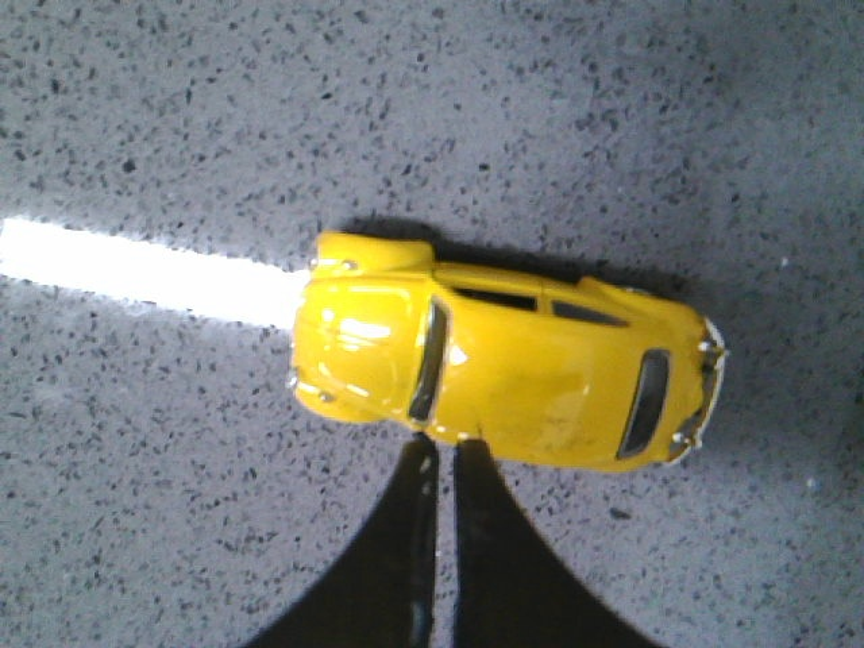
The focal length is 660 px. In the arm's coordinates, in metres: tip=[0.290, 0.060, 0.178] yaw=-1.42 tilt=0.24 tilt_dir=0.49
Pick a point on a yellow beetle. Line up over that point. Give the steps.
Yellow beetle: pixel (596, 374)
Going straight down, the gripper lands at: (450, 428)
Gap right in the picture ≈ 0.033 m
Gap up in the picture ≈ 0.012 m
Picture right, in the arm's axes = (cos(yaw), sin(yaw)) = (cos(-1.42), sin(-1.42)) = (0.150, -0.989)
Picture up, in the arm's axes = (-sin(yaw), cos(yaw)) = (0.989, 0.150)
Move = gap right × picture right + gap up × picture up = 0.033 × (0.150, -0.989) + 0.012 × (0.989, 0.150) = (0.017, -0.031) m
Goal = tip + move = (0.290, 0.060) + (0.017, -0.031) = (0.307, 0.029) m
Length of the move = √(0.017² + (-0.031)²) = 0.035 m
Lined up to begin with (within 0.02 m)? 0.035 ≥ 0.02, so no
